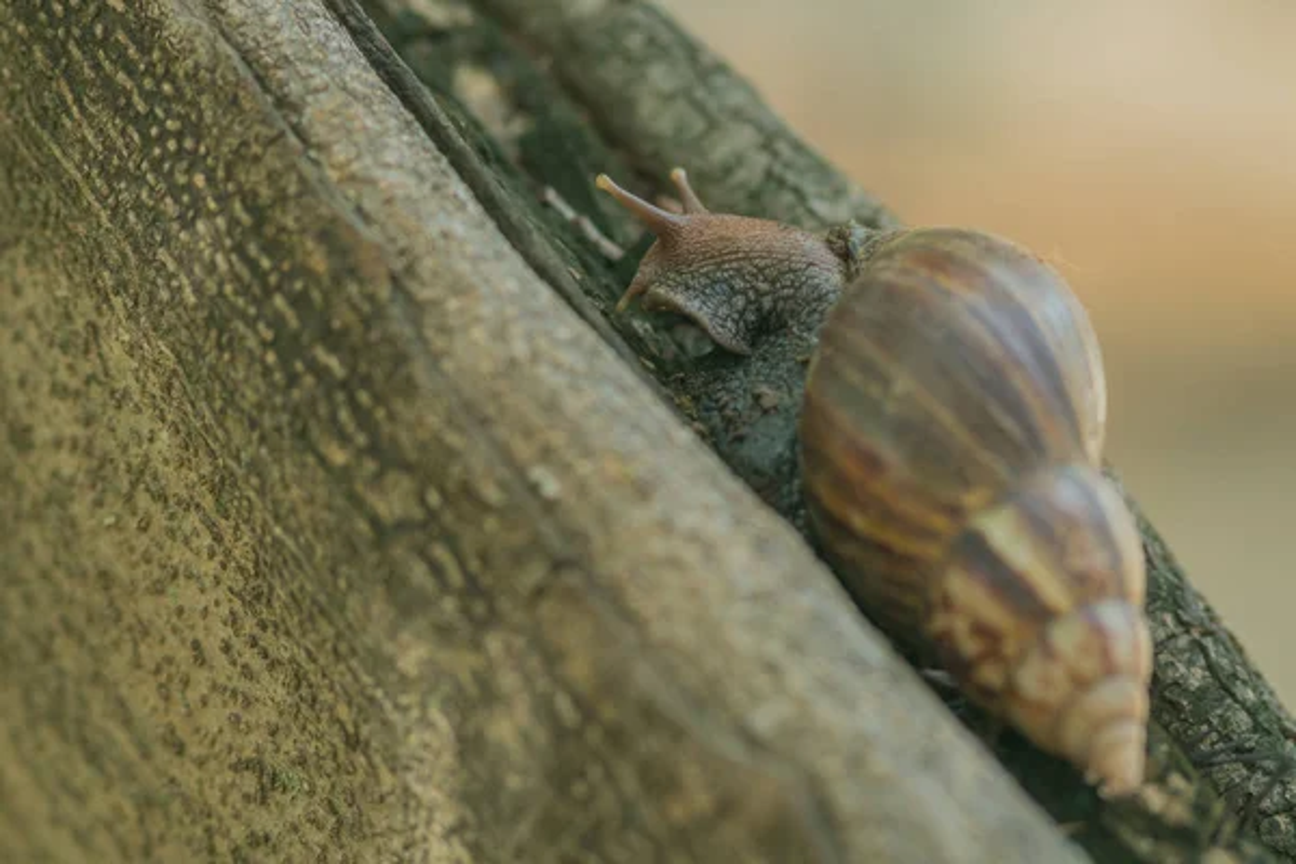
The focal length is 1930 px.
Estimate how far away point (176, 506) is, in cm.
25.5
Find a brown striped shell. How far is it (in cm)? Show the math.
Location: (949, 459)
Edge pixels: (677, 169), (1143, 770)
Apparent size = sqrt((1143 - 677)^2 + (770 - 169)^2) = 760 px
Real size ≈ 9.0 cm
Distance = focal length * real size / apparent size = 1930 * 9.0 / 760 = 22.9 cm
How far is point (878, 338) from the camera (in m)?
0.23
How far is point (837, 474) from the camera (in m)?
0.23
